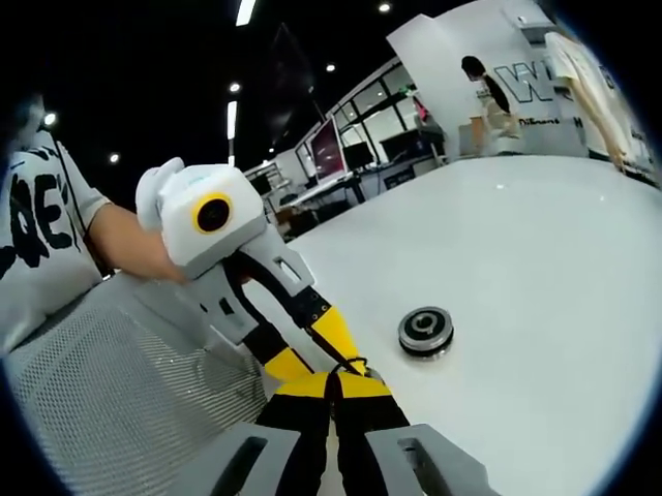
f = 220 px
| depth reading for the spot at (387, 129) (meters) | 3.03 |
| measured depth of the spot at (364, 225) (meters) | 0.53 |
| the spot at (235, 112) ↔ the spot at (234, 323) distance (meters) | 3.16 |
